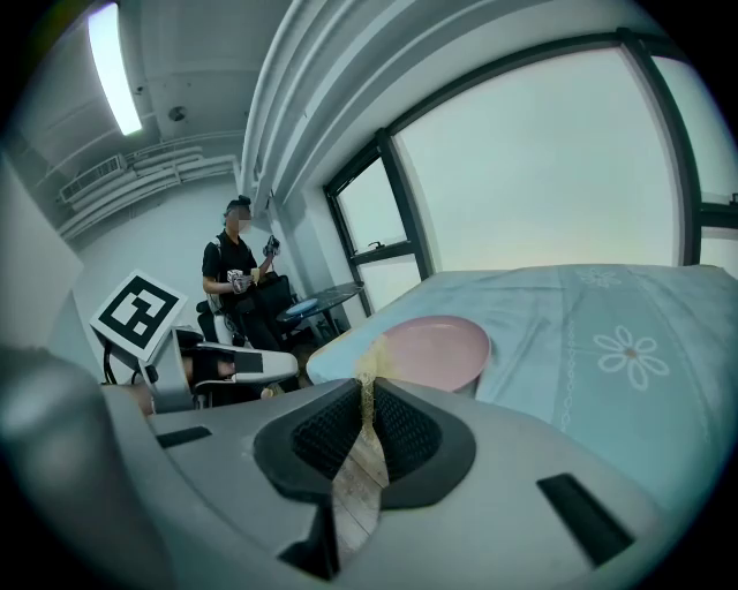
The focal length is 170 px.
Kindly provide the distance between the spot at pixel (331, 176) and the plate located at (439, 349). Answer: That's roughly 6.0 feet.
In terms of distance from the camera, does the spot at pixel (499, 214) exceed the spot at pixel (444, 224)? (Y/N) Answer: N
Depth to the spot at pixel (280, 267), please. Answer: I'd say 8.0 feet.
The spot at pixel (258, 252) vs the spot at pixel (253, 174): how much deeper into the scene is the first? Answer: About 3.4 feet further away.
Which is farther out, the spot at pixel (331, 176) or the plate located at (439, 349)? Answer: The spot at pixel (331, 176), by depth.
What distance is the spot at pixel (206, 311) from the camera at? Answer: Roughly 5.7 feet from the viewpoint.
